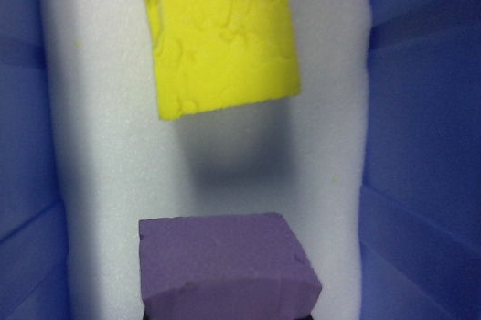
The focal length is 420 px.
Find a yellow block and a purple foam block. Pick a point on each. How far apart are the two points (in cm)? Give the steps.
Yellow block: pixel (218, 8), depth ≈ 16.4 cm
Purple foam block: pixel (228, 280), depth ≈ 12.3 cm
Gap in the image plane ≈ 9.5 cm
Depth gap = 16.4 − 12.3 = 4.1 cm
Straight-line distance = √(gap in the image plane² + depth gap²) = √(9.5² + 4.1²) = 10.3 cm
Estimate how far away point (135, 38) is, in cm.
22.1
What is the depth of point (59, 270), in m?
0.235
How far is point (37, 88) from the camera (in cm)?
21.7
